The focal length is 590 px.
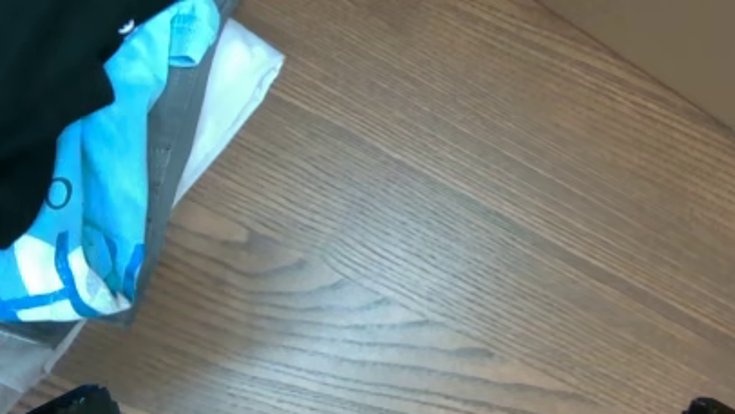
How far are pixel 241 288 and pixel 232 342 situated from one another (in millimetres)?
34

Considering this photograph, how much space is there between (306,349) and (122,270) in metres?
0.13

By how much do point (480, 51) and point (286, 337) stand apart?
24.6cm

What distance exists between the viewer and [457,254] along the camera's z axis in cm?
41.0

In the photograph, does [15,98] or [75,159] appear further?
[75,159]

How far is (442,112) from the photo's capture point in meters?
0.42

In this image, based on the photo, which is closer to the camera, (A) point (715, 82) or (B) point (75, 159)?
(B) point (75, 159)

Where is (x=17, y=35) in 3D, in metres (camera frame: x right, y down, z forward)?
(-0.132, -0.065, 0.229)

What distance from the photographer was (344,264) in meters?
0.39

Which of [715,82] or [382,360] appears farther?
[715,82]

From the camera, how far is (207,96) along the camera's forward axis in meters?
0.34

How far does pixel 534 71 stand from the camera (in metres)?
0.44

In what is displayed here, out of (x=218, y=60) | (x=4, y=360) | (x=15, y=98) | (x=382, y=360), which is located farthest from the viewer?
(x=382, y=360)

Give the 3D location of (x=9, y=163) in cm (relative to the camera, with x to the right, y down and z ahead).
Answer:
(-14.6, -1.8, 24.7)

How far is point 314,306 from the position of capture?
1.256 feet

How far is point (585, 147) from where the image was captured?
0.45 metres

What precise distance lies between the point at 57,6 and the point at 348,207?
0.682 feet

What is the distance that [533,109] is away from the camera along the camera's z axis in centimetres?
43.8

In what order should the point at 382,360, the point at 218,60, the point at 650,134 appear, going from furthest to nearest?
the point at 650,134 > the point at 382,360 > the point at 218,60

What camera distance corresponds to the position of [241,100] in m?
0.35

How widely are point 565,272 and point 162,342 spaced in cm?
28.1

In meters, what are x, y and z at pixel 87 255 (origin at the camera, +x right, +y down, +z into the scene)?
(-0.125, 0.022, 0.270)

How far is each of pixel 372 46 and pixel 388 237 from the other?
0.441ft
